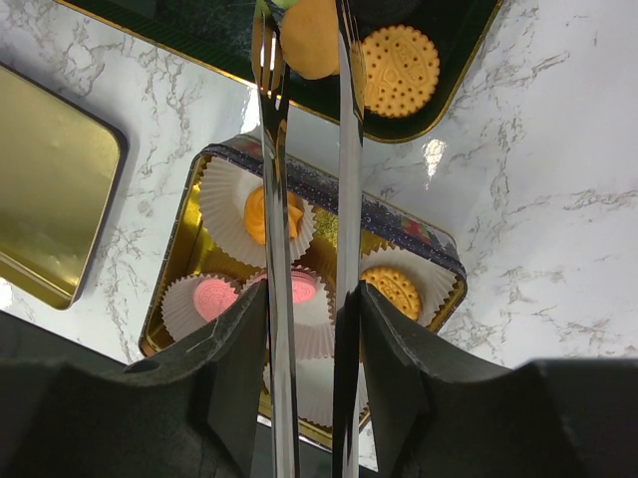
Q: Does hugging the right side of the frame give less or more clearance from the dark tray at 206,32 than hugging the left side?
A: more
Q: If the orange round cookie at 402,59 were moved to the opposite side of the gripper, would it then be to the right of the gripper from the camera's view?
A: no
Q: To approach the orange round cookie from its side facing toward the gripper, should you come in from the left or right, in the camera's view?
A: left
